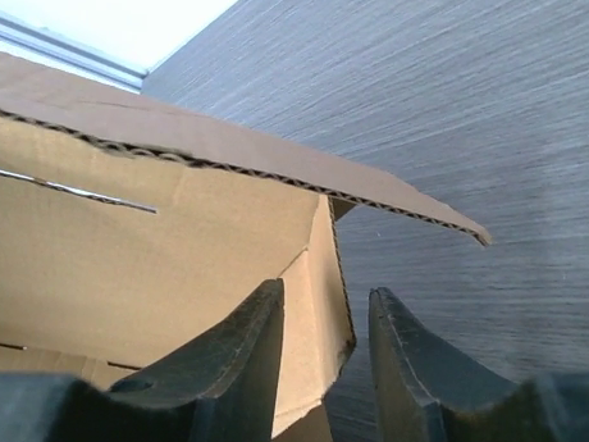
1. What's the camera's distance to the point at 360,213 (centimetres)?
30.6 cm
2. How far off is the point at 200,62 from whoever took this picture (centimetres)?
58.1 cm
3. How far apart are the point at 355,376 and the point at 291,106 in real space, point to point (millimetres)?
217 mm
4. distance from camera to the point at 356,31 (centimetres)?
35.0 cm
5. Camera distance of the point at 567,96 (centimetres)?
21.2 cm
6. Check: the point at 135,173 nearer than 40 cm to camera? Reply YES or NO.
YES
